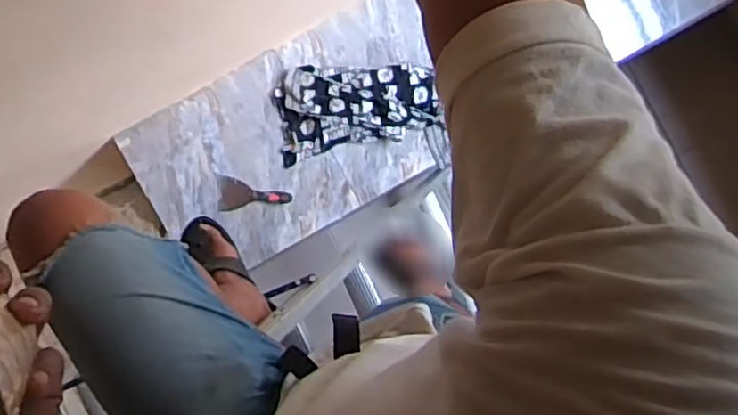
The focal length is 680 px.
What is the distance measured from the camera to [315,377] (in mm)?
519

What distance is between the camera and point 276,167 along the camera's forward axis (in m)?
1.774

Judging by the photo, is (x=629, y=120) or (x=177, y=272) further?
(x=177, y=272)

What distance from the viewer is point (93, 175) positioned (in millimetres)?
2301

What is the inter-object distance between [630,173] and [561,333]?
0.071 metres

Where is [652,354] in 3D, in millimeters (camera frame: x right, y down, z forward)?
(95, 49, 226)

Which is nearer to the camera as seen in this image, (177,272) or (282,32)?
(177,272)

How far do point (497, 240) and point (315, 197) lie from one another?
1509 mm

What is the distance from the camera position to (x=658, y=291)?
23.1cm

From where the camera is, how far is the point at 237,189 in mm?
1757

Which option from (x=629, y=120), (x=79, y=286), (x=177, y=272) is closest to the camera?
(x=629, y=120)

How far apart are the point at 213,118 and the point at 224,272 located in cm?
82.9

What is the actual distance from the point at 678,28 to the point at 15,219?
1812 millimetres

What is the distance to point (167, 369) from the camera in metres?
0.637

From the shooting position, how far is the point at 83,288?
62.8 centimetres

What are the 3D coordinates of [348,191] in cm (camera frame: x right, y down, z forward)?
(-5.5, -4.1, 179.1)

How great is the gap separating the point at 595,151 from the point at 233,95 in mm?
1590

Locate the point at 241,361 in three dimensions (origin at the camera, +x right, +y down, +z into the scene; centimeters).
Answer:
(-12.4, 14.9, 65.6)

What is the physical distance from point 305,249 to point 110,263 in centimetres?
159.8

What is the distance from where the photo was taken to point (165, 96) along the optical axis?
1.711 metres

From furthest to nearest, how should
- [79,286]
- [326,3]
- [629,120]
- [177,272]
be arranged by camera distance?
[326,3] > [177,272] > [79,286] > [629,120]

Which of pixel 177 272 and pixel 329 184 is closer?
pixel 177 272

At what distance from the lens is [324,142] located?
1.781m
